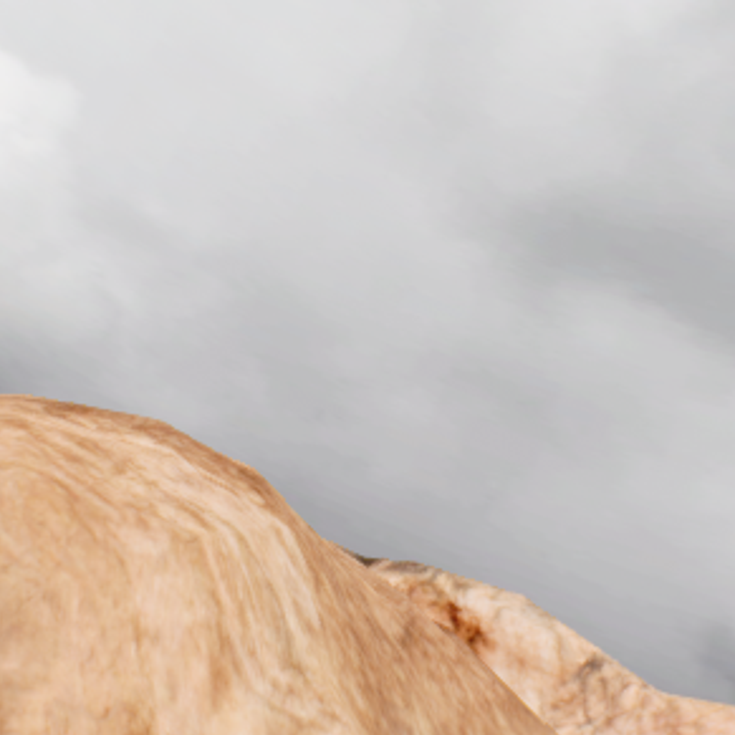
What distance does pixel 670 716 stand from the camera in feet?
91.4

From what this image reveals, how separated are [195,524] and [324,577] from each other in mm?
1397

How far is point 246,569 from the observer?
4718 mm

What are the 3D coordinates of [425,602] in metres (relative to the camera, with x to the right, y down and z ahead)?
(2.32, 9.34, 32.02)

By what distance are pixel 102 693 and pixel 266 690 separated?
0.99m

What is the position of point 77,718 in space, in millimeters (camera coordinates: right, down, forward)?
(-1226, 1493, 3476)

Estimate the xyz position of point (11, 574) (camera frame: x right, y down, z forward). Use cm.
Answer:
(-156, 92, 360)

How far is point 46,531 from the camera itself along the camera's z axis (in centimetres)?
388

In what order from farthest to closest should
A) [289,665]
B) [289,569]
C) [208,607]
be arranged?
[289,569] > [289,665] > [208,607]

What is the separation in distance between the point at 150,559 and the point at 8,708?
1.00m

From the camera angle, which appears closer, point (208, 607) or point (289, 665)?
point (208, 607)

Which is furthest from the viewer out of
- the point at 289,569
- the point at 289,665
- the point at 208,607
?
the point at 289,569

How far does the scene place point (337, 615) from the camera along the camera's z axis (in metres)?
5.53

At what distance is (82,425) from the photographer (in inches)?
203

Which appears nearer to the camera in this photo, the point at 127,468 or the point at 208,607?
the point at 208,607

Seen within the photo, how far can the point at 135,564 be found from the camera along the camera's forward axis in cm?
408

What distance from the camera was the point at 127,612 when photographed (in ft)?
12.8

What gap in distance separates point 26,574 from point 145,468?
1.26 m

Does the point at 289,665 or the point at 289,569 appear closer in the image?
the point at 289,665

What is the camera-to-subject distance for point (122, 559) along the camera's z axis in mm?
4041

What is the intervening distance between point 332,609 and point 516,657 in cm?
2651

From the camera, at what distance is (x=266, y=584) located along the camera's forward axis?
4.82 metres

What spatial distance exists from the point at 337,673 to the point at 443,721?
168 centimetres
